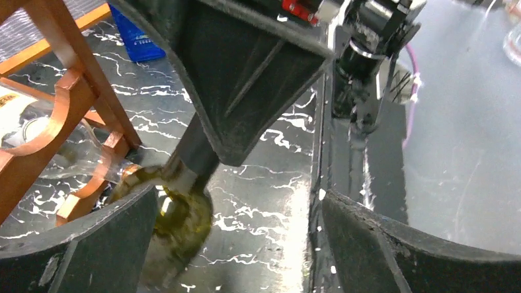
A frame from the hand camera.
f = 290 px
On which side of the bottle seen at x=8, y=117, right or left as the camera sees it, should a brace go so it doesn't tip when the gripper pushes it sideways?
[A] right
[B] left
B
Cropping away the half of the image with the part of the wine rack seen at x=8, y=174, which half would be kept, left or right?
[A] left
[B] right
B
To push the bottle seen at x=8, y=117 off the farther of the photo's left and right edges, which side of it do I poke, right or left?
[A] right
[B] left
B
